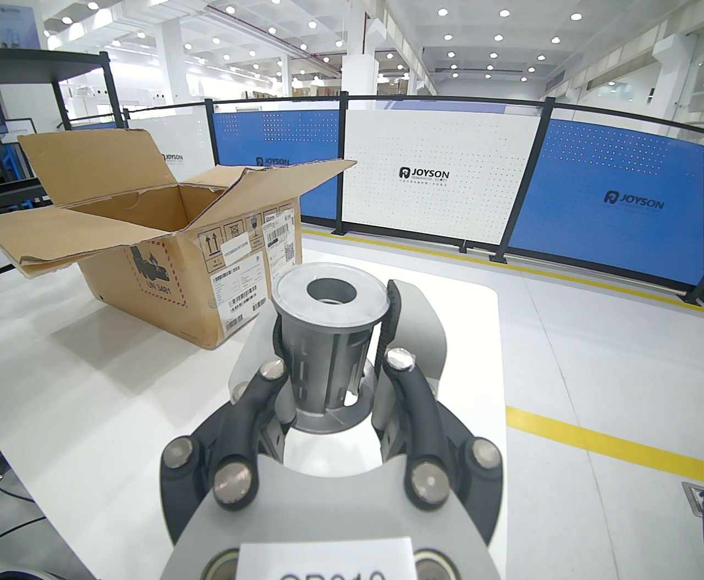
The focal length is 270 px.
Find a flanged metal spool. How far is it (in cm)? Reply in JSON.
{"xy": [331, 307], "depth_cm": 9.4}
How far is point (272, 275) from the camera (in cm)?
43.1
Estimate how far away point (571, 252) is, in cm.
216.5
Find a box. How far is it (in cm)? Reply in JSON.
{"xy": [189, 256], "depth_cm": 28.9}
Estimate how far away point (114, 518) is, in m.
0.188
